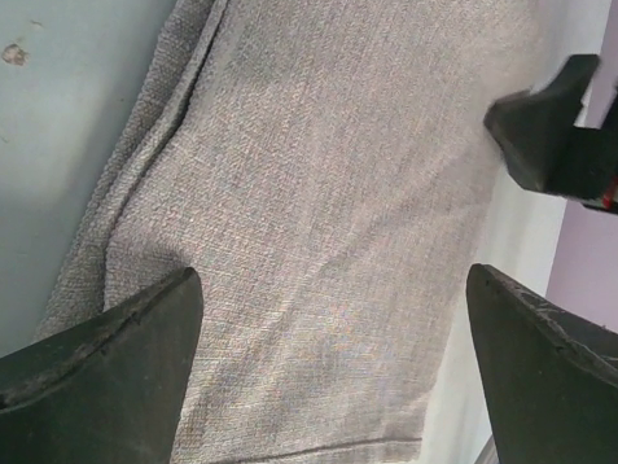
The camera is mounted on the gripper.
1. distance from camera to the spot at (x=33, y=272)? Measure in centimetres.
11.7cm
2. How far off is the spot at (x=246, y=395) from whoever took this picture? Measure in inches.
7.7in
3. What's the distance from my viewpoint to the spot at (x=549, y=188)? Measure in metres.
0.347m
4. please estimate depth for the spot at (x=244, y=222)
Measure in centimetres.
16.4cm
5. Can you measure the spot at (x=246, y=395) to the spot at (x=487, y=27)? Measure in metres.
0.209m
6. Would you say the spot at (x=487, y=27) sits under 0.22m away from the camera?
no
